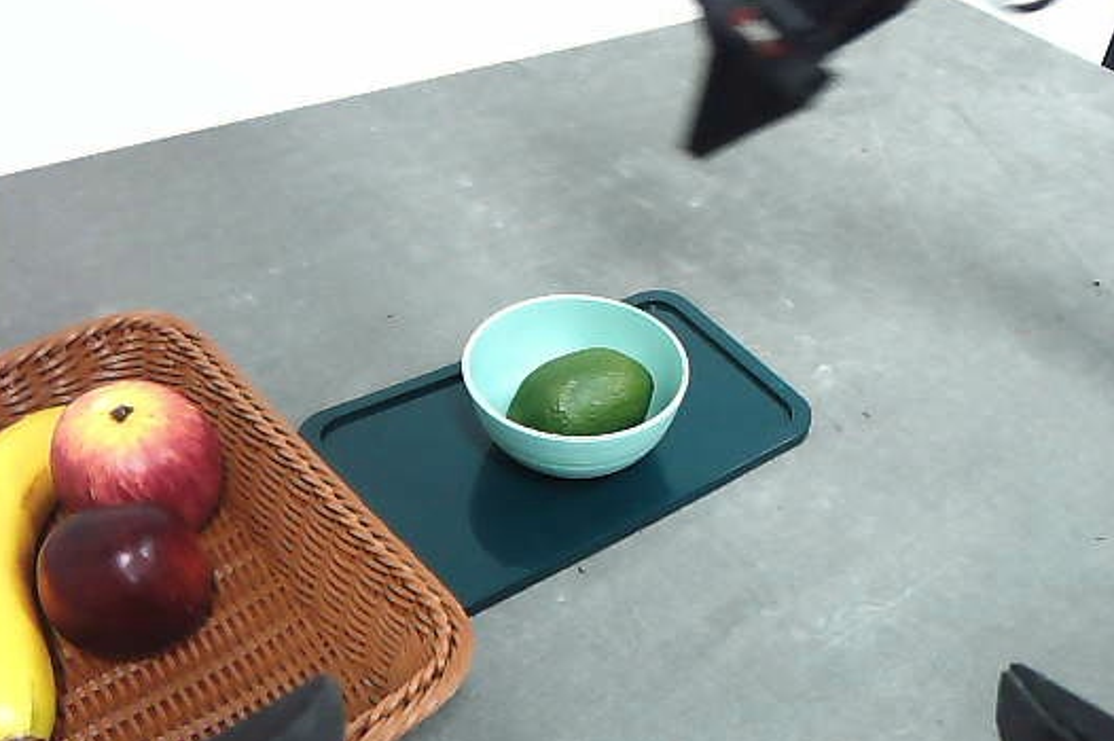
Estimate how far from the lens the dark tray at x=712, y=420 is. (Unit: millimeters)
approx. 571 mm
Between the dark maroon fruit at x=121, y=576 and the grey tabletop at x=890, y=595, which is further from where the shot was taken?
the grey tabletop
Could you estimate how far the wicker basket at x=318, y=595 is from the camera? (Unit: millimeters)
approx. 435 mm
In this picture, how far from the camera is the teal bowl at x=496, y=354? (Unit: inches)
approx. 20.8 in
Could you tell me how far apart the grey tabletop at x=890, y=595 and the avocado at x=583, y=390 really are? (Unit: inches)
approx. 7.6 in
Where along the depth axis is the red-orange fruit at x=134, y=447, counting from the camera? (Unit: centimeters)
approx. 41.7 cm
